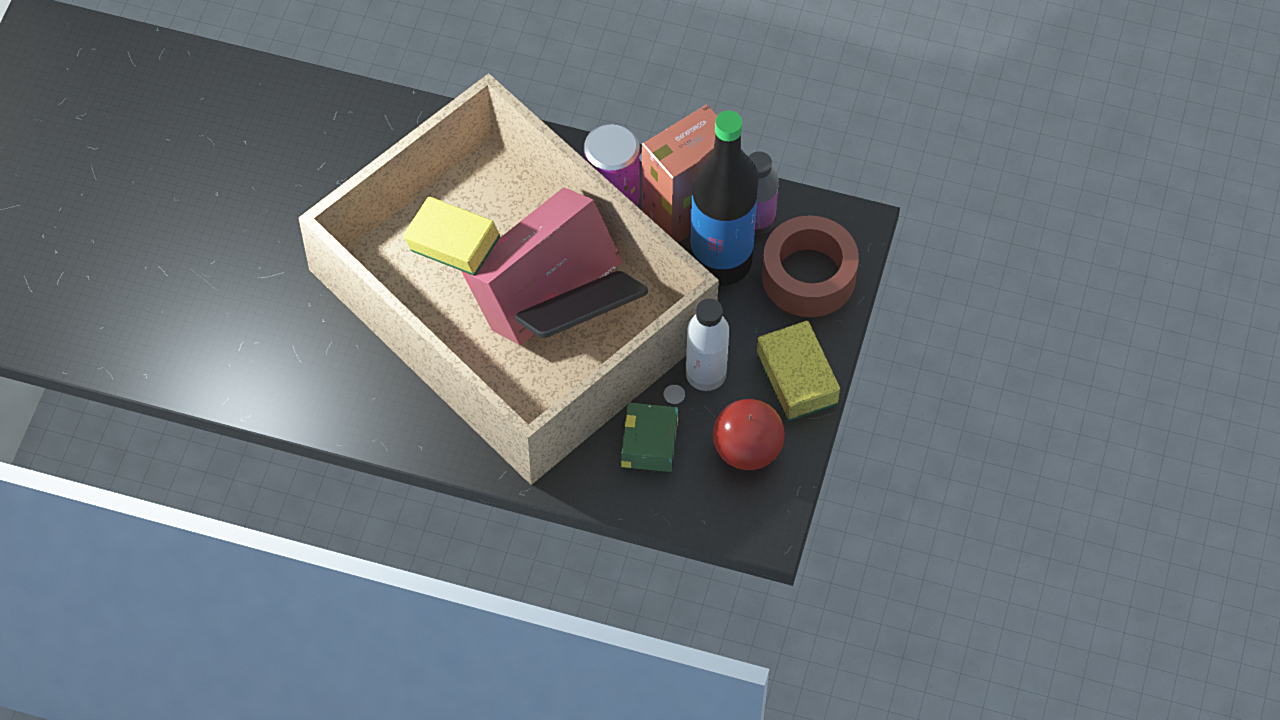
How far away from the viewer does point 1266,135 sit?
425.2 centimetres

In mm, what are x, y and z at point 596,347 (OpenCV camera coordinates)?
(-52, -15, 3298)

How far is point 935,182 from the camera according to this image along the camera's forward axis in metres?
4.209

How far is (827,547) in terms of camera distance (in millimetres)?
3914

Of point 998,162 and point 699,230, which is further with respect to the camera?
point 998,162

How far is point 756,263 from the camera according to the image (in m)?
3.358

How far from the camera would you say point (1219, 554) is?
12.831 ft

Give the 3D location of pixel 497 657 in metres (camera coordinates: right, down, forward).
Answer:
(-0.160, 0.335, 3.104)

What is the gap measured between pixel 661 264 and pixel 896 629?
2.711 ft

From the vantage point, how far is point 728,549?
3.174 meters

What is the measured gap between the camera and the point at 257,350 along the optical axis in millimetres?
3298

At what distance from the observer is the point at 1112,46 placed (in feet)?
14.209

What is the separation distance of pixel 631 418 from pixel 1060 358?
1.059 m

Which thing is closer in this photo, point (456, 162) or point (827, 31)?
point (456, 162)

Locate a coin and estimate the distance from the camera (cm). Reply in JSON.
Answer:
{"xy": [674, 394], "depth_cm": 326.8}

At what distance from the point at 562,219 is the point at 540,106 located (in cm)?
104.6

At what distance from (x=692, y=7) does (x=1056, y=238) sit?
69.2 cm

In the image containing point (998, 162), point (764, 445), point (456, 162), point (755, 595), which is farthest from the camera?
point (998, 162)
